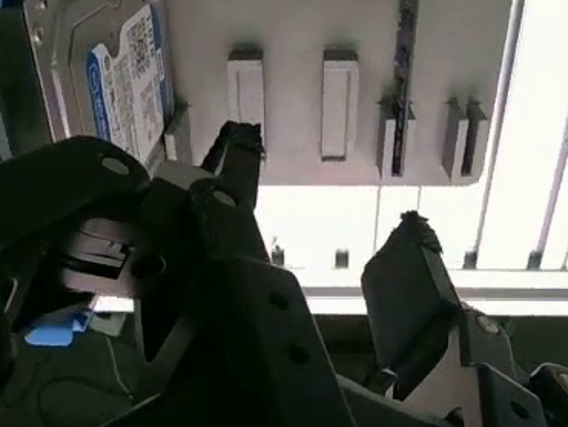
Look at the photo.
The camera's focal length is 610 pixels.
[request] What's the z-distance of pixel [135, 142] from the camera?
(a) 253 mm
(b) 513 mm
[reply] a
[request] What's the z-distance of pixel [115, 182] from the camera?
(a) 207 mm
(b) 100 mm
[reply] b
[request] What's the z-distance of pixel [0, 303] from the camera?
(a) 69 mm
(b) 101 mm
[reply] a
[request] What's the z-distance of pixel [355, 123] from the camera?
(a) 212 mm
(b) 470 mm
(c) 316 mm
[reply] c
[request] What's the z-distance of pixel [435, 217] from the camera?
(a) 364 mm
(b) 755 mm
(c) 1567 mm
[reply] a
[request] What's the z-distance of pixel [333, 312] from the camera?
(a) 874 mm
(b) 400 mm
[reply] b
